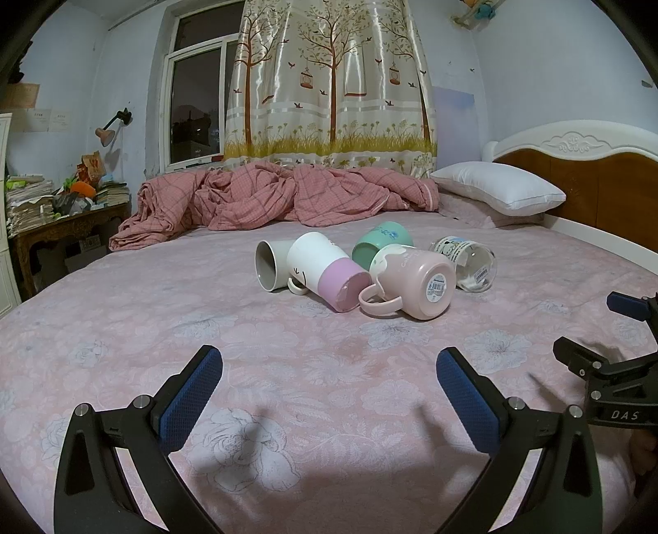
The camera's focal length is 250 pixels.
The camera is separated from pixel [198, 329] by 27.4 centimetres.
Between pixel [363, 470] and pixel [512, 375], the lens is nearest to pixel [363, 470].
The camera's distance to pixel [473, 421] comes out to 6.7 centimetres.
Along the camera's viewing axis, pixel [243, 357] is 22.9 centimetres out.
The distance of pixel [363, 470] from pixel [473, 421] is about 8.1 centimetres.
Looking through the camera, pixel [189, 126] is about 129.5 centimetres away.
The distance from the camera to pixel [384, 268] is 30.6 centimetres.
In the real scene, pixel [189, 126] and pixel [512, 375] are separated by 190.6 centimetres, point to point.
